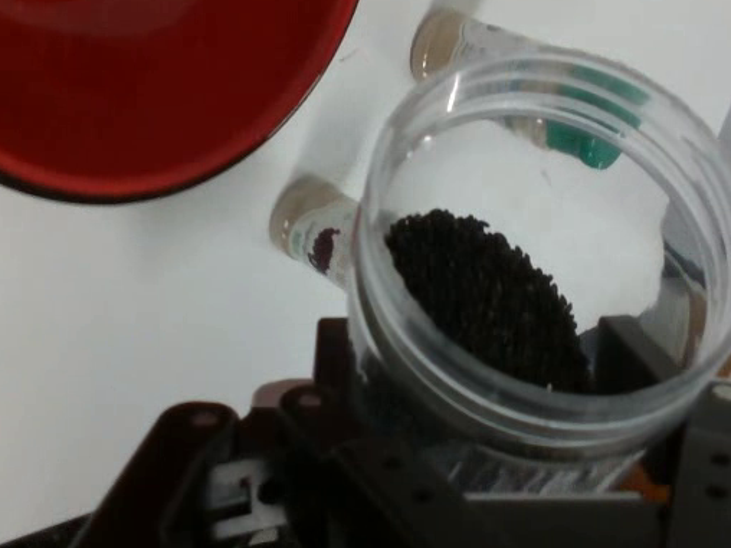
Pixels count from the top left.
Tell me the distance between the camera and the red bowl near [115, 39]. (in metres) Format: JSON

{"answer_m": 0.272}

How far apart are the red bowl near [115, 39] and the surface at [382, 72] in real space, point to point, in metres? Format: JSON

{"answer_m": 0.150}

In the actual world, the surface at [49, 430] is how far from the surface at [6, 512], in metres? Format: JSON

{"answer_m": 0.038}

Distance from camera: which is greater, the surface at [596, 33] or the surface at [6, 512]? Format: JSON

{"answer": "surface at [596, 33]"}

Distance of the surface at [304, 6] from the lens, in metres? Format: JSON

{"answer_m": 0.275}

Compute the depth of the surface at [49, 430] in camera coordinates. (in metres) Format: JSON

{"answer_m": 0.346}

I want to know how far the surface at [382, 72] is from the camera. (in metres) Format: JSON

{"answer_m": 0.393}

